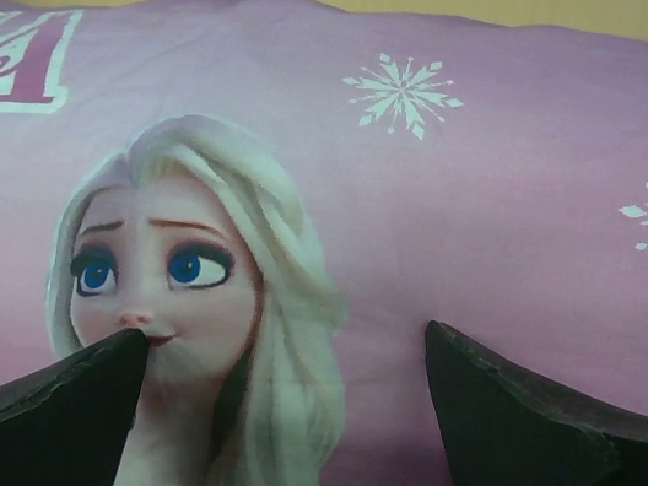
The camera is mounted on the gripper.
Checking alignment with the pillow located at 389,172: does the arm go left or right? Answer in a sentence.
In the photo, the pillow located at 389,172 is found to the right of the gripper.
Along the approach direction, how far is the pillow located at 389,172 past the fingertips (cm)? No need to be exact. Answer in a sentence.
Depth-wise, along the approach, the pillow located at 389,172 lies in front of the fingers by 4 cm.
